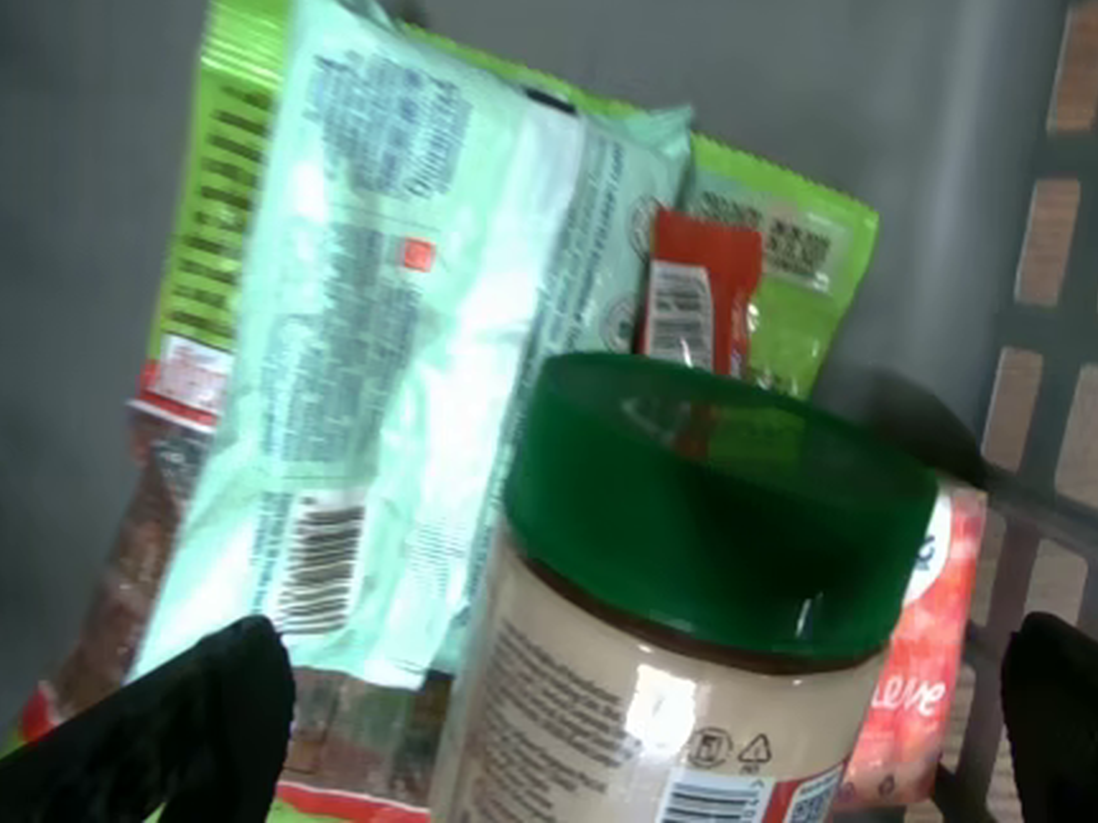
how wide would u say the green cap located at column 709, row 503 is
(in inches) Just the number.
2.4
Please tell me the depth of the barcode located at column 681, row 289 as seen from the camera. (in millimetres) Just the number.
168
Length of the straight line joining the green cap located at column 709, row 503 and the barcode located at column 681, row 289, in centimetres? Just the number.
6.9
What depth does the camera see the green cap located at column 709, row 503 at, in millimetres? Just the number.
107
